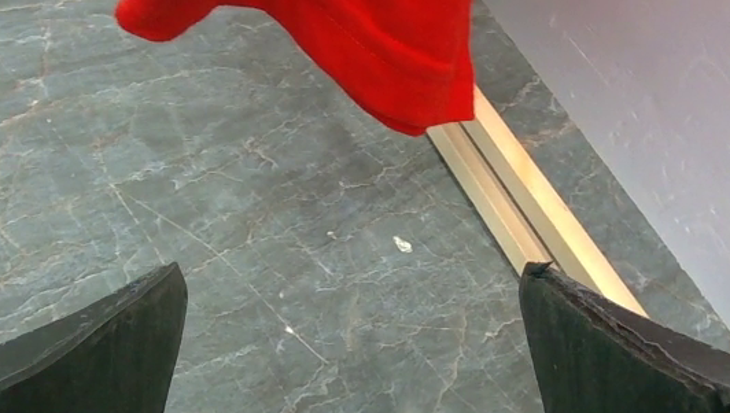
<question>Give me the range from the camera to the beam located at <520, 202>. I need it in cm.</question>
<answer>~27.9 cm</answer>
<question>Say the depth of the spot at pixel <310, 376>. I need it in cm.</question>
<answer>~23.0 cm</answer>
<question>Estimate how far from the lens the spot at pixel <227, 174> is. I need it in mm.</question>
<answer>~283 mm</answer>
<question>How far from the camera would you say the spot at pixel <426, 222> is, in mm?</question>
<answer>~295 mm</answer>
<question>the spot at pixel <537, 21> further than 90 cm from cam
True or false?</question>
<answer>false</answer>
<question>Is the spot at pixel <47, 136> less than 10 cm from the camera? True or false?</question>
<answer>false</answer>
